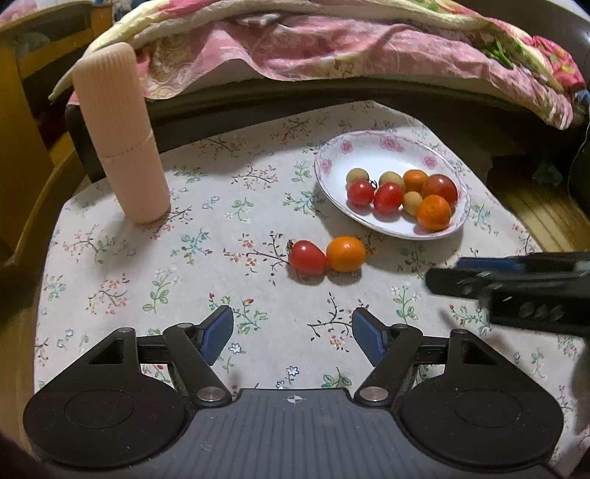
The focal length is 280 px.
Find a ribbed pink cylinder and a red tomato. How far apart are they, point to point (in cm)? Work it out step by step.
Ribbed pink cylinder: pixel (105, 79), depth ≈ 14.7 cm
Red tomato: pixel (306, 257), depth ≈ 23.6 cm
Gap in the image plane ≈ 21.2 cm
Depth gap = 23.6 - 14.7 = 8.9 cm
Distance = sqrt(gap in the image plane^2 + depth gap^2) = sqrt(21.2^2 + 8.9^2) = 23.0 cm
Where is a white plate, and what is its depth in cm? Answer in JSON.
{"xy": [375, 152], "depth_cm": 34.5}
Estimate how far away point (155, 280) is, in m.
0.24
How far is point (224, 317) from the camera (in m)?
0.13
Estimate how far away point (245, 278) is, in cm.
24.6
